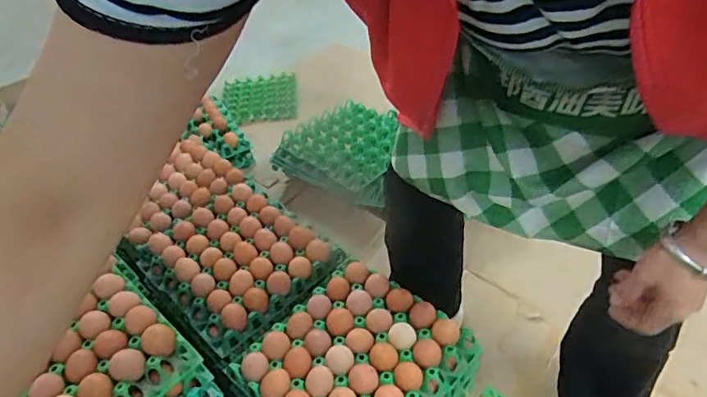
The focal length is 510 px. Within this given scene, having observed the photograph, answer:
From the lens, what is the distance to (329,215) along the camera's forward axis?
1265 millimetres

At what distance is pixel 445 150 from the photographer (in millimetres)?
618

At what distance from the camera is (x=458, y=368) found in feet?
2.47

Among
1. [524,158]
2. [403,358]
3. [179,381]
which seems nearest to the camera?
[524,158]

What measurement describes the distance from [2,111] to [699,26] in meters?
1.78

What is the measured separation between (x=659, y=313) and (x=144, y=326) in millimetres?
610

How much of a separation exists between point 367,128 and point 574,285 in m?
0.63

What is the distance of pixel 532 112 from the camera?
0.58 meters

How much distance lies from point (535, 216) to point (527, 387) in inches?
18.36

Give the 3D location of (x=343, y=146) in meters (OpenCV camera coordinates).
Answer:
(-0.025, -0.129, 1.274)

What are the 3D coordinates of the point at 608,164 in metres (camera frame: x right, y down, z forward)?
(0.256, -0.034, 0.516)

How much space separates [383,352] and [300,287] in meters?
0.19

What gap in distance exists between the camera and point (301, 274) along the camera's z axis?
2.834ft

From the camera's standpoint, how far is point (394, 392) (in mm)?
711

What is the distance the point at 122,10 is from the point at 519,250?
1185 millimetres

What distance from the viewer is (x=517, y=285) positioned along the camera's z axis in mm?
1251

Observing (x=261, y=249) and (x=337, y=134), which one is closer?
(x=261, y=249)

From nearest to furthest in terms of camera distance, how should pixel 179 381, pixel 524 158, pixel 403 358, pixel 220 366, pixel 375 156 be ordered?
pixel 524 158
pixel 179 381
pixel 403 358
pixel 220 366
pixel 375 156

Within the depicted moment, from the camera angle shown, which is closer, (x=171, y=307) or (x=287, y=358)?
(x=287, y=358)

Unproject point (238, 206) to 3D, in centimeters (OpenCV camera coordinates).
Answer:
(-21.7, 1.5, 96.8)

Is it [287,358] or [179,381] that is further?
[287,358]

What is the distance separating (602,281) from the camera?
0.69 meters

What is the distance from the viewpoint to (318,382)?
28.45 inches
